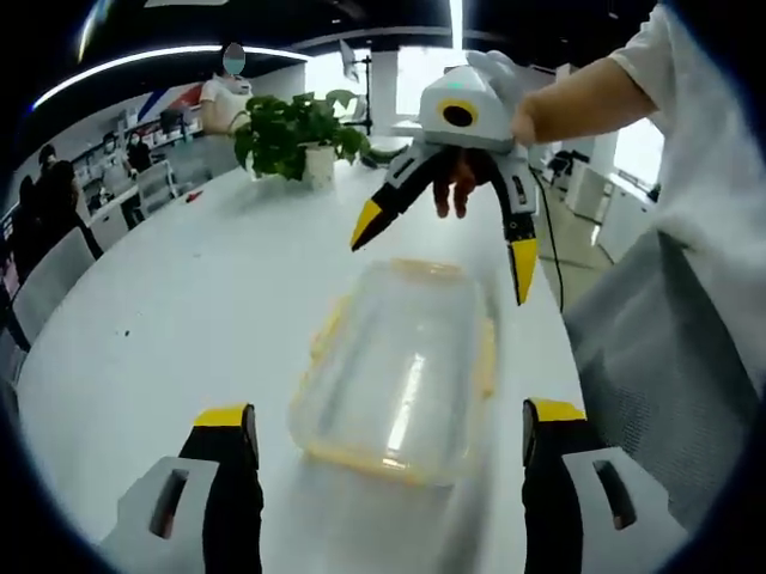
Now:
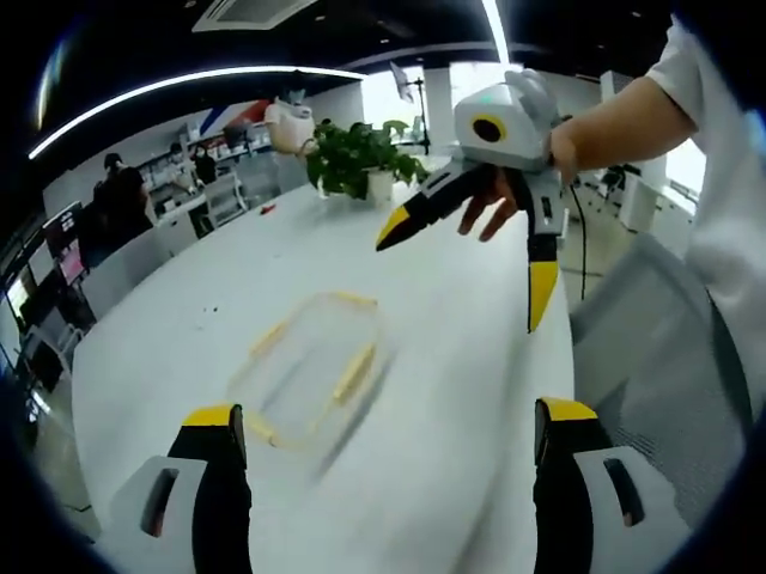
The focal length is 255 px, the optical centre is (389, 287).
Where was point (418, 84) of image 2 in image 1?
[365, 63]
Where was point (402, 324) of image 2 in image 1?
[362, 349]
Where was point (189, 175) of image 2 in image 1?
[121, 165]
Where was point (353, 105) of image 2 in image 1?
[296, 87]
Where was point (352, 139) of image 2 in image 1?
[290, 109]
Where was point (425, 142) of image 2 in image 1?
[367, 123]
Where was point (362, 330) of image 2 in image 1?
[307, 362]
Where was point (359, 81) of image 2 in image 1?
[304, 63]
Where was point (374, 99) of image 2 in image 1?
[316, 81]
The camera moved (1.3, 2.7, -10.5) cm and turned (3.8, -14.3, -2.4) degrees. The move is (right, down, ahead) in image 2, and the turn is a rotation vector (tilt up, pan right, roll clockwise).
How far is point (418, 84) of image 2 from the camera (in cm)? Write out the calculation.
In image 1: (365, 63)
Lens distortion: too large to triangulate
Estimated depth ≈ 165.3 cm
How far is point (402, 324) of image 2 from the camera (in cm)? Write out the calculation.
In image 1: (362, 349)
Lens distortion: small
With the camera's turn undone = (362, 349) rotated by (-3.8, 14.3, 2.4) degrees = (423, 368)
Disparity in y = 368 - 324 = 44 px
Pixels from centre = 368 - 287 = 81 px
Depth = (focal length · move down - pixels from centre · move ahead) / disparity = (255 · 2.7 - 81 · (-10.5)) / 44 = (688.5 - (-850.5)) / 44 = 1539 / 44 = 35.0 cm
